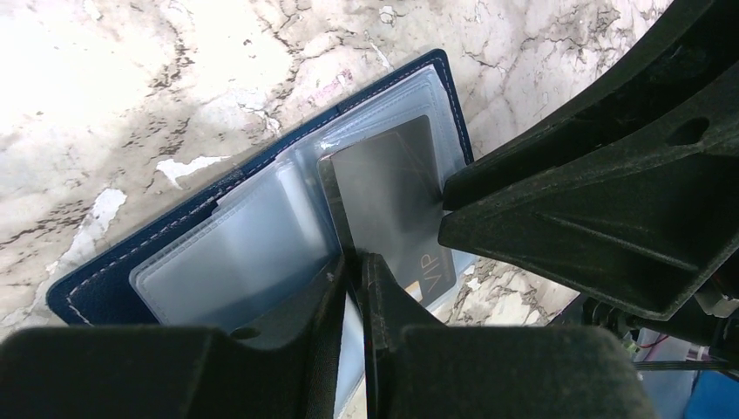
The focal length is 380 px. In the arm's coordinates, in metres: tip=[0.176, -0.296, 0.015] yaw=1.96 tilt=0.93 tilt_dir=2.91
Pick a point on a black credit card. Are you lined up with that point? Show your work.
Black credit card: pixel (378, 175)
Where the gripper would land, going straight down: (344, 257)
Gap right in the picture ≈ 0.012 m
Gap up in the picture ≈ 0.034 m
Picture right, in the arm's axes = (cos(yaw), sin(yaw)) = (cos(1.96), sin(1.96)) = (-0.379, 0.925)
Picture up, in the arm's axes = (-sin(yaw), cos(yaw)) = (-0.925, -0.379)
Move = gap right × picture right + gap up × picture up = 0.012 × (-0.379, 0.925) + 0.034 × (-0.925, -0.379) = (-0.036, -0.002) m
New position = tip + move = (0.176, -0.296) + (-0.036, -0.002) = (0.140, -0.298) m
Length of the move = √((-0.036)² + (-0.002)²) = 0.036 m
Lined up (within 0.02 m)? 0.036 ≥ 0.02, so no
